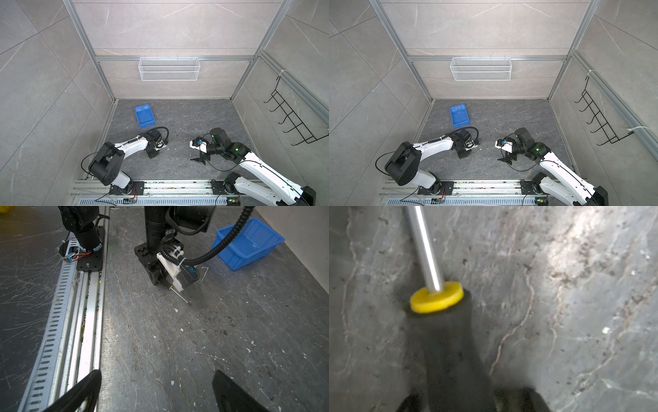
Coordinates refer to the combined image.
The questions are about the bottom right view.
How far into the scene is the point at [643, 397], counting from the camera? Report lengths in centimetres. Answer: 10.5 cm.
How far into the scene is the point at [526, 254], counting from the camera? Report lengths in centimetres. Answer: 7.7 cm.
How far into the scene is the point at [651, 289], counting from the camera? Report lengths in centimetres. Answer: 8.5 cm.
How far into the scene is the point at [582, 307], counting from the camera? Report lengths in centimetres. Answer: 8.6 cm.
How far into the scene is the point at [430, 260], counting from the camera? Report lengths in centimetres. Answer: 7.3 cm.
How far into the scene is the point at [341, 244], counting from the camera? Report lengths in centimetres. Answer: 7.2 cm.
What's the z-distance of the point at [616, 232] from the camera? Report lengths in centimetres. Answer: Close to 7.6 cm.
